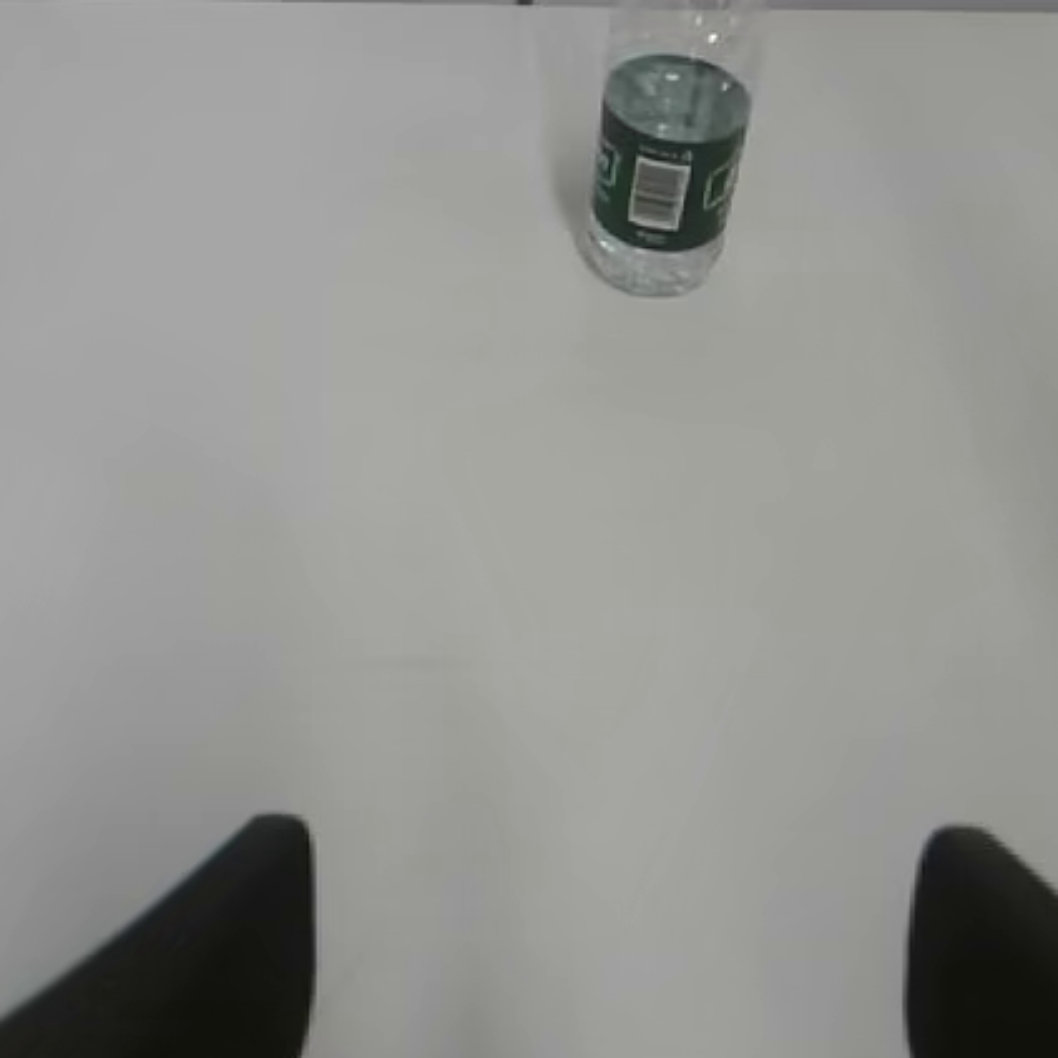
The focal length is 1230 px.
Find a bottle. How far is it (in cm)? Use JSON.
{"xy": [684, 46], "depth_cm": 45.3}
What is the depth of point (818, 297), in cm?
54.7
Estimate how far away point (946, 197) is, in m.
0.604
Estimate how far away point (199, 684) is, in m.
0.396
